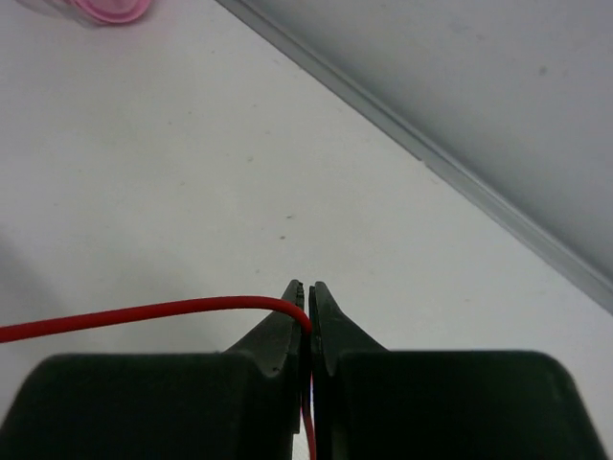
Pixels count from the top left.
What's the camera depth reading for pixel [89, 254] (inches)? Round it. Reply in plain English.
It's about 15 inches away.
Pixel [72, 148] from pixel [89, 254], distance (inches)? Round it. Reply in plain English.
Roughly 5 inches in a straight line.
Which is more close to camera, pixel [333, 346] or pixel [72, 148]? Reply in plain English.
That would be pixel [333, 346].
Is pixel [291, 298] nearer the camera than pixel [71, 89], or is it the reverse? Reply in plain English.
The closer one is pixel [291, 298].
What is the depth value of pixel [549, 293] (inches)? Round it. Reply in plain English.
Roughly 18 inches from the viewpoint.
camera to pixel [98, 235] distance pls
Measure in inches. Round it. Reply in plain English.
Depth: 15 inches.
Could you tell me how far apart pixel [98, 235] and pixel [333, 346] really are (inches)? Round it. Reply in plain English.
The distance is about 15 inches.
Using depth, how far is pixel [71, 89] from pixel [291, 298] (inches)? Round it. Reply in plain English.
I get 19 inches.
